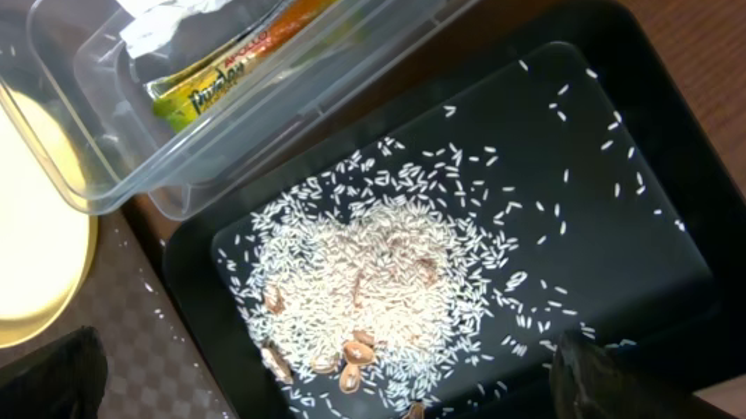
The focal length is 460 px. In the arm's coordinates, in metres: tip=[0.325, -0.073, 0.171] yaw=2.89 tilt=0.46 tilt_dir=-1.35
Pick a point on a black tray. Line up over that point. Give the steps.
Black tray: pixel (697, 326)
Going straight down, the gripper lands at: (391, 256)
Error right in the image ≈ 0.158 m
Error up in the image ≈ -0.032 m
Image right, in the arm's axes = (cos(yaw), sin(yaw)) = (cos(2.89), sin(2.89)) = (-0.969, 0.249)
Image up, in the arm's axes = (-sin(yaw), cos(yaw)) = (-0.249, -0.969)
Move = error right * image right + error up * image up = 0.158 * (-0.969, 0.249) + (-0.032) * (-0.249, -0.969) = (-0.145, 0.070) m
Goal = tip + move = (0.325, -0.073) + (-0.145, 0.070) = (0.180, -0.003) m
Length of the move = sqrt((-0.145)^2 + 0.070^2) = 0.161 m
Lined up before moving (within 0.02 m)? 0.161 >= 0.02, so no
